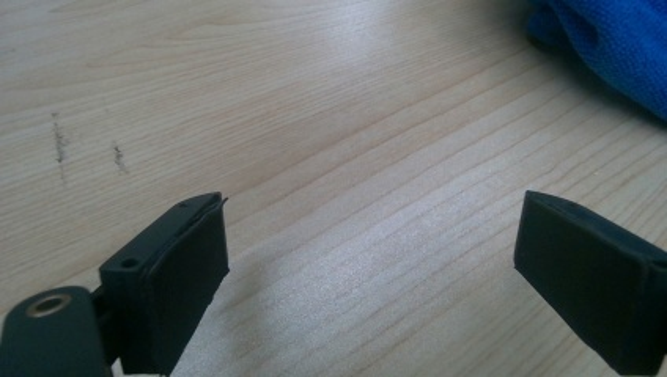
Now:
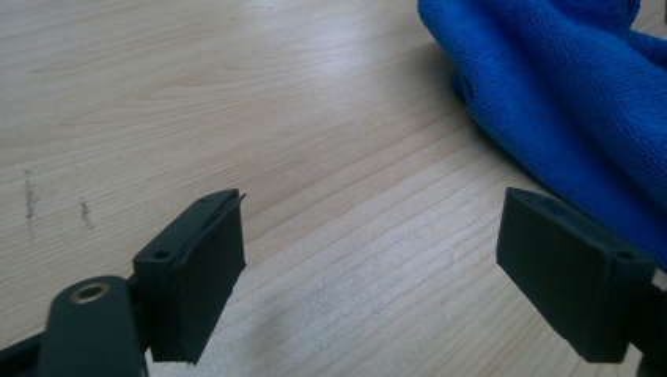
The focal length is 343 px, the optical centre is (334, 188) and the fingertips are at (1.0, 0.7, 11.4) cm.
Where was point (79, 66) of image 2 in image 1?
[101, 5]
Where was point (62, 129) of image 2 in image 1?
[88, 70]
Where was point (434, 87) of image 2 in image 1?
[497, 25]
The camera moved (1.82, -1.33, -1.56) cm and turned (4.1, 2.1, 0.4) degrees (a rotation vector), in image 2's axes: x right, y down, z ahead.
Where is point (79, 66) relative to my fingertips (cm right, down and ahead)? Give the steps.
Match in image 1: (101, 5)
Lens distortion: small
Without the rotation = (101, 5) rotated by (-4.1, -2.1, -0.4) degrees = (90, 33)
Shift in y = 33 − 66 = -33 px
Pixels from centre = 33 − 188 = -155 px
Depth = (focal length × move down − pixels from centre × move ahead) / shift = (343 × (-1.33) − (-155) × (-1.56)) / (-33) = (-456.19 − 241.8) / (-33) = -697.99 / (-33) = 21.2 cm
Right of the camera ≈ -15.9 cm
Down from the camera ≈ -7.6 cm
From the fingertips = (right, down, depth) − fingertips = (-15.9, -7.6, 21.2) − (1.0, 0.7, 11.4) = (-16.9, -8.3, 9.8) cm
Between the fingers? no
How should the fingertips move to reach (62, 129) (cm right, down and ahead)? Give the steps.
Match in image 1: (88, 70)
Lens distortion: small
Without the rotation = (88, 70) rotated by (-4.1, -2.1, -0.4) degrees = (73, 96)
Shift in y = 96 − 129 = -33 px
Pixels from centre = 96 − 188 = -92 px
Depth = (focal length × move down − pixels from centre × move ahead) / shift = (343 × (-1.33) − (-92) × (-1.56)) / (-33) = (-456.19 − 143.52) / (-33) = -599.71 / (-33) = 18.2 cm
Right of the camera ≈ -14.6 cm
Down from the camera ≈ -3.2 cm
From the fingertips = (right, down, depth) − fingertips = (-14.6, -3.2, 18.2) − (1.0, 0.7, 11.4) = (-15.6, -3.9, 6.8) cm
Between the fingers? no
